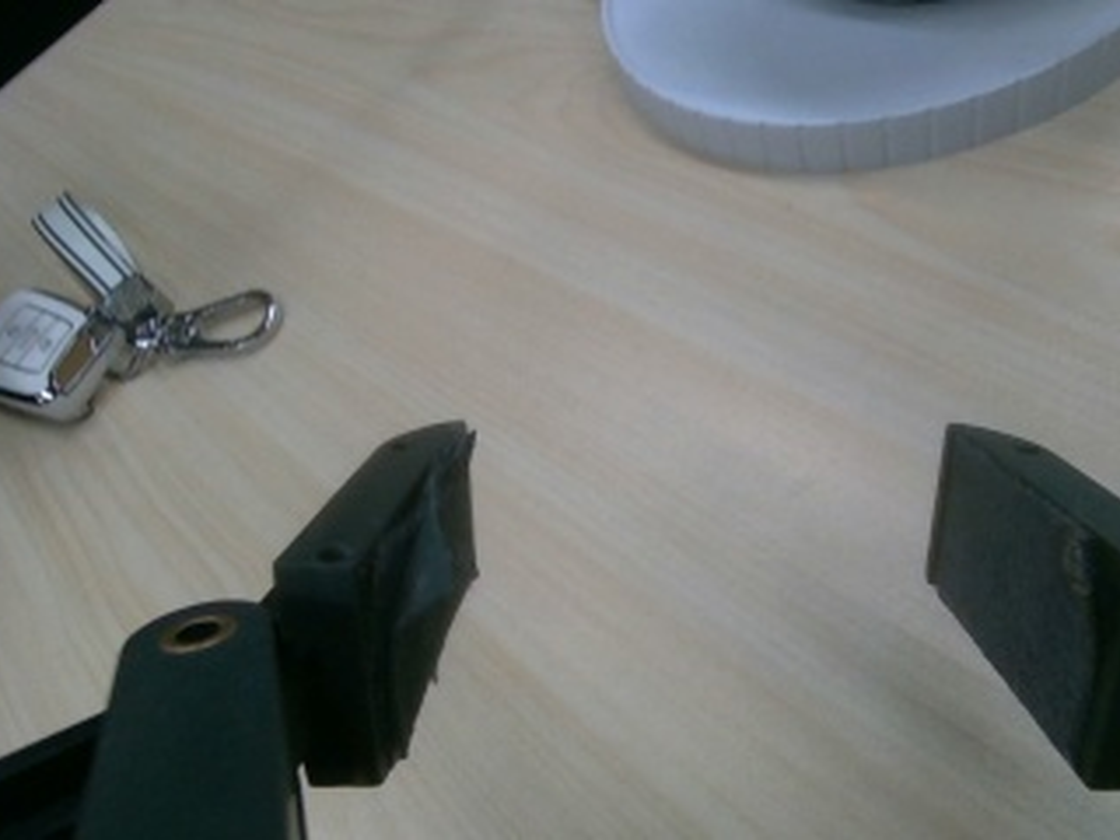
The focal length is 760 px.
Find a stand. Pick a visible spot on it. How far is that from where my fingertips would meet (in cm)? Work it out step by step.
Where the fingertips would meet: pixel (692, 463), depth: about 11.2 cm
Stand: pixel (869, 82), depth: about 19.8 cm
Ahead = object depth - fingertip depth = 19.8 - 11.2 = 8.6 cm
Right of the fingertips: about 5.3 cm
Down from the fingertips: about -9.4 cm
Distance = sqrt(ahead^2 + right^2 + down^2) = sqrt(8.6^2 + 5.3^2 + (-9.4)^2) = 13.8 cm
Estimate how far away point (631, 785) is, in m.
0.147
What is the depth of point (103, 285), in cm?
25.9
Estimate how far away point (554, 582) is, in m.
0.171
